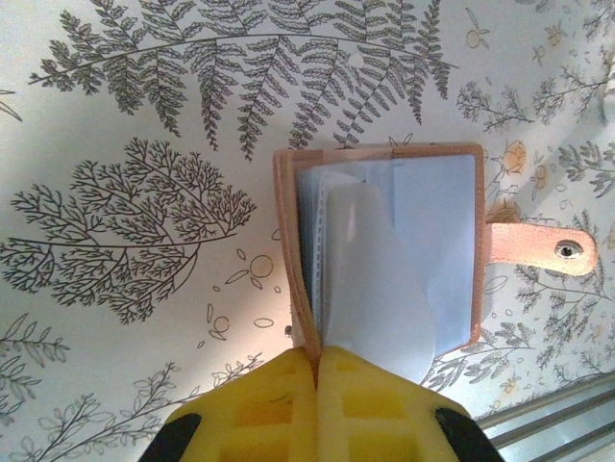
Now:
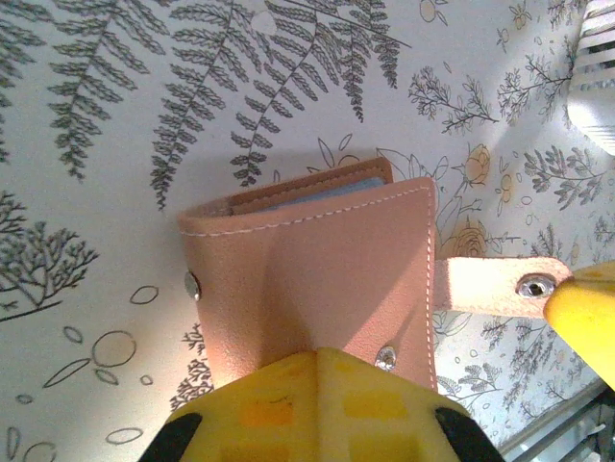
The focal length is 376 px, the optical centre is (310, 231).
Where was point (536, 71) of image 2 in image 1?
[571, 79]
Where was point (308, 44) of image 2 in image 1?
[384, 72]
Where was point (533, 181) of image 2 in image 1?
[568, 171]
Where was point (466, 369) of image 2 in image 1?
[502, 324]
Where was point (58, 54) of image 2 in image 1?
[243, 89]
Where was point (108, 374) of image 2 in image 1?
[257, 282]
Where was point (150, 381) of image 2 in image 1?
[279, 291]
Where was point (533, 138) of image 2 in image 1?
[568, 134]
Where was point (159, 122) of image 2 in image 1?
[292, 127]
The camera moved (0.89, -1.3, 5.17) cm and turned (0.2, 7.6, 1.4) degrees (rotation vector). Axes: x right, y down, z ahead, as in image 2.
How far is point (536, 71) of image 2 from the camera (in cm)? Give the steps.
Match in image 1: (571, 79)
Lens distortion: small
Without the rotation = (571, 79) rotated by (-0.2, -7.6, -1.4) degrees = (499, 87)
Parallax in x = 499 - 536 = -37 px
Pixels from centre = 499 - 310 = 189 px
Depth = (focal length * move right - pixels from centre * move ahead) / parallax = (376 * 0.89 - 189 * 5.17) / (-37) = (334.64 - 977.13) / (-37) = -642.49 / (-37) = 17.4 cm
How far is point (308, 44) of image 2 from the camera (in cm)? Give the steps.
Match in image 1: (384, 72)
Lens distortion: small
Without the rotation = (384, 72) rotated by (-0.2, -7.6, -1.4) degrees = (329, 75)
Parallax in y = 75 - 44 = 31 px
Pixels from centre = 75 - 231 = -156 px
Depth = (focal length * move down - pixels from centre * move ahead) / parallax = (376 * (-1.3) - (-156) * 5.17) / 31 = (-488.8 - (-806.52)) / 31 = 317.72 / 31 = 10.2 cm
